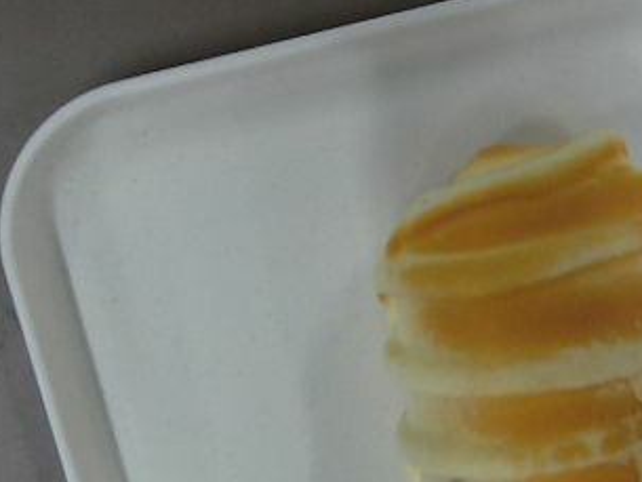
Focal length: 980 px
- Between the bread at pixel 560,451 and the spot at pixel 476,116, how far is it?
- ~7.6cm
